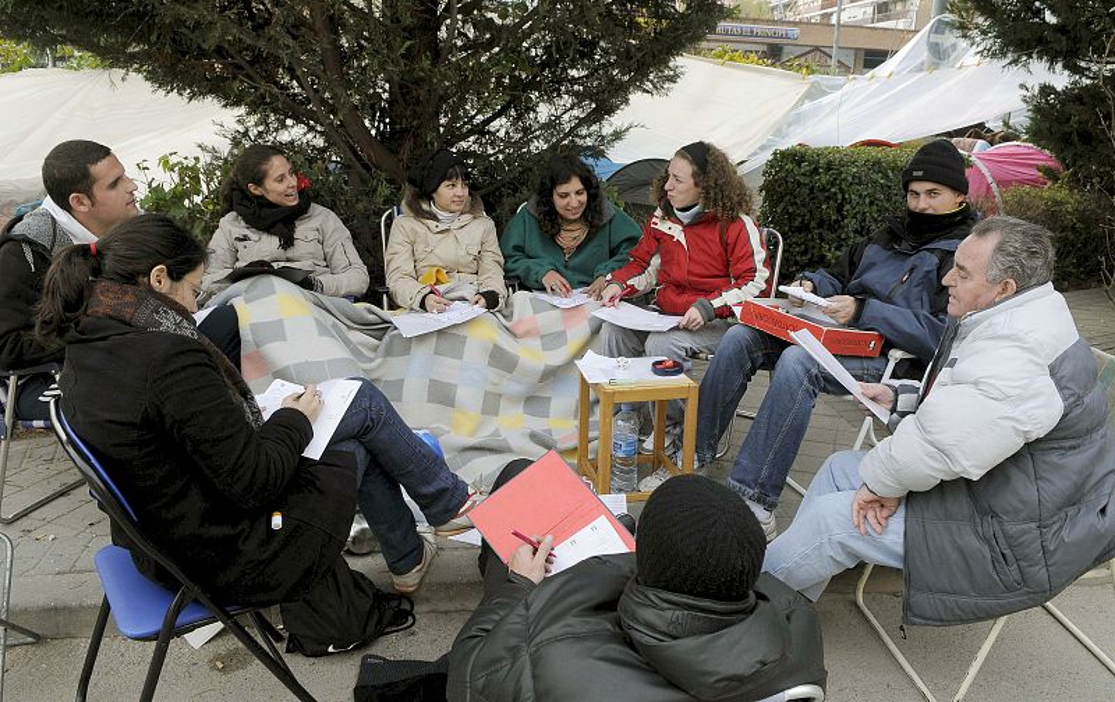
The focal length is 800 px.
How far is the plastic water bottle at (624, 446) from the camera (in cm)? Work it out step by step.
Opposite edges: (625, 410), (624, 494)
True span ~ 37.5 cm
Span in the image = sqrt((625 - 624)**2 + (494 - 410)**2) = 84 px
Depth = focal length * true span / span in the image = 800 * 37.5 / 84 = 357.1 cm
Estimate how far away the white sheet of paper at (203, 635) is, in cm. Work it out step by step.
Opposite edges: (187, 643), (224, 625)
True span ~ 14.0 cm
Span in the image = sqrt((224 - 187)**2 + (643 - 625)**2) = 41 px
Depth = focal length * true span / span in the image = 800 * 14.0 / 41 = 273.2 cm
